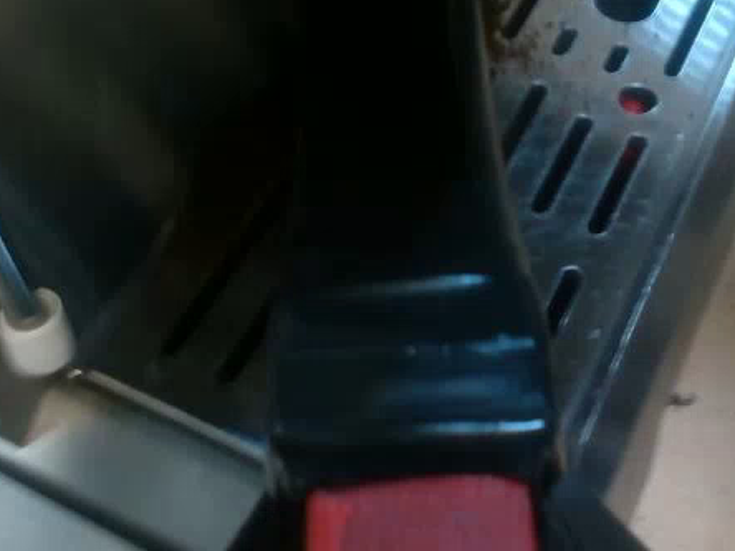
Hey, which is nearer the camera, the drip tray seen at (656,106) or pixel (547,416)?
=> pixel (547,416)
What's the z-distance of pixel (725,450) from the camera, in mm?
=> about 287 millimeters
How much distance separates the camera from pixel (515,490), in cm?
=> about 8.7 centimeters
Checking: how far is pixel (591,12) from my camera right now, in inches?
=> about 11.9 inches
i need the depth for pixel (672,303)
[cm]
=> about 25.2 centimeters
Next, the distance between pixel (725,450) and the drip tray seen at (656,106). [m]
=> about 0.100 meters
